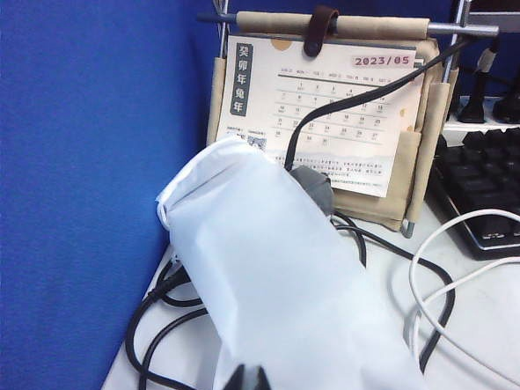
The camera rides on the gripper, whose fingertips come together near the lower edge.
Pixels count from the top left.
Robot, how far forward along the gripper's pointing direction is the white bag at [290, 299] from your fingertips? Looks like 0.103 metres.
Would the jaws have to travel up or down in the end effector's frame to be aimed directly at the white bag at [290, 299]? The gripper should go down.
